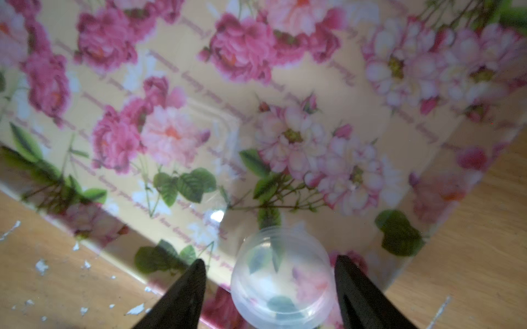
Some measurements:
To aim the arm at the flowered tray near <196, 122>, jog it 3.8 centimeters left and 6.3 centimeters up.
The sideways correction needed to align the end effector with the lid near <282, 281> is 0.8 centimeters right.
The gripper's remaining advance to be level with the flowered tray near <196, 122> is 3.2 centimeters.
